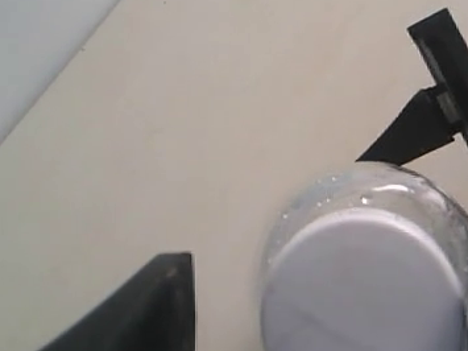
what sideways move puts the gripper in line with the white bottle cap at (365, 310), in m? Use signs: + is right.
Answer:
0.004
